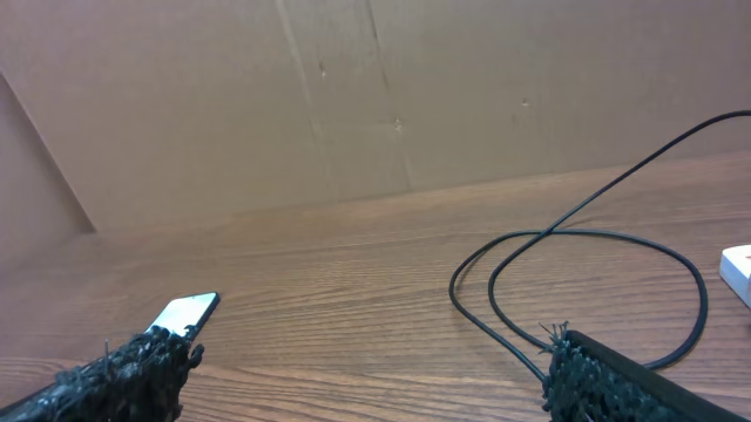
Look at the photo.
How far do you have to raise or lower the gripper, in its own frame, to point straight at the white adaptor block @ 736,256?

Down 3.3 inches.

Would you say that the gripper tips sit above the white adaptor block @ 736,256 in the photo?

No.

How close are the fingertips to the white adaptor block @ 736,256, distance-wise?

Approximately 13.7 inches.

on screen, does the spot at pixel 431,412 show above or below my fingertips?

Below.

